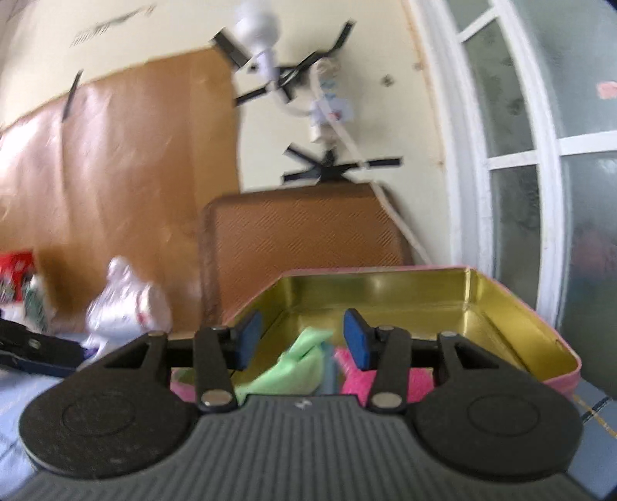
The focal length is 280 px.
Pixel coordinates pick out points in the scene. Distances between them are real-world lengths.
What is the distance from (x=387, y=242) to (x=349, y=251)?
7.1cm

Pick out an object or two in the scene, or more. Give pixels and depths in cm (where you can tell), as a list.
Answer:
- green cloth (297,366)
- hot-pink cloth (420,384)
- blue cloth (328,366)
- pink tin (432,305): 40.8 cm

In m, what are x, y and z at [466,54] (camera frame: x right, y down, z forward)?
(0.335, -0.392, 0.414)

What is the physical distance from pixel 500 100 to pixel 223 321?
2.041 feet

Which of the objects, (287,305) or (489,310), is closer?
(489,310)

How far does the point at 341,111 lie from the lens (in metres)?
0.44

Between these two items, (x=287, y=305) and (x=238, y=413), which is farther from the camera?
(x=287, y=305)

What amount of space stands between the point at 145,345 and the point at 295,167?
46.1 centimetres

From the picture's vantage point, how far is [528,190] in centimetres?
35.3

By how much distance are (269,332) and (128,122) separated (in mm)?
470

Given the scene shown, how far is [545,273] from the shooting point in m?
0.29

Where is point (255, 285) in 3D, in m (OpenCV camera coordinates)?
(-0.074, 0.062, 0.463)

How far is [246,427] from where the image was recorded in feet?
0.15

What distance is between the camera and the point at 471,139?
18.50 inches

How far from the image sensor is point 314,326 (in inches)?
16.17

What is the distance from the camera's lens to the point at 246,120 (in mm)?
483

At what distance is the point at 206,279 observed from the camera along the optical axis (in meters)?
0.47

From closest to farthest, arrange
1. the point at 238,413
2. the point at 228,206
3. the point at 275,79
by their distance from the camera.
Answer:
the point at 238,413, the point at 275,79, the point at 228,206
